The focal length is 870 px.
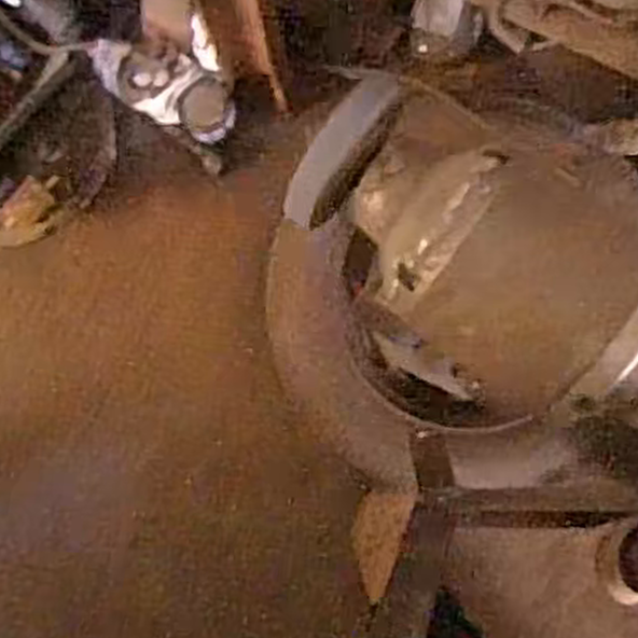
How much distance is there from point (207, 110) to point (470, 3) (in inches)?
15.06

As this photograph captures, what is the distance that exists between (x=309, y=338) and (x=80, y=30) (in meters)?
0.519

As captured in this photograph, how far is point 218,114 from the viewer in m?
1.242

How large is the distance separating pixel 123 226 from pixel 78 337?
7.07 inches

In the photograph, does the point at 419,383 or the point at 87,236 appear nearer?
the point at 419,383

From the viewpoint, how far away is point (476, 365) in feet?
3.520

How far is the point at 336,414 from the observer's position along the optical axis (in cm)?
113.2

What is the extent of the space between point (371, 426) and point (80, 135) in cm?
58.4

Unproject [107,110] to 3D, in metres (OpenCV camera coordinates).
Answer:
(-0.302, -0.296, 1.260)

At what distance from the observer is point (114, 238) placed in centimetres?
131.0

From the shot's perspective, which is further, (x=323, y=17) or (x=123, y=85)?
(x=123, y=85)

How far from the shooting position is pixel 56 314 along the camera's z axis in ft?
4.192

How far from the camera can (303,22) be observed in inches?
43.81

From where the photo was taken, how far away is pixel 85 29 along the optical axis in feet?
3.935

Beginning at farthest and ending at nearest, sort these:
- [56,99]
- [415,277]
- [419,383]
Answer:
[56,99], [419,383], [415,277]

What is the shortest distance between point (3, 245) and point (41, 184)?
0.327ft

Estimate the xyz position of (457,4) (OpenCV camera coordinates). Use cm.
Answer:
(18.1, -41.0, 116.2)

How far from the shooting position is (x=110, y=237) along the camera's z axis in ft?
4.293

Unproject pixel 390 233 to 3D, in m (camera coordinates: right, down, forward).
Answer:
(0.055, -0.065, 0.666)

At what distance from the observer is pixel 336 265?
3.659 ft

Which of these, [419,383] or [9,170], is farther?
[9,170]

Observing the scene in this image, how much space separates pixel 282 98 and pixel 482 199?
0.625 m

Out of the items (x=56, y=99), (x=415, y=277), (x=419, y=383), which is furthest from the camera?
(x=56, y=99)
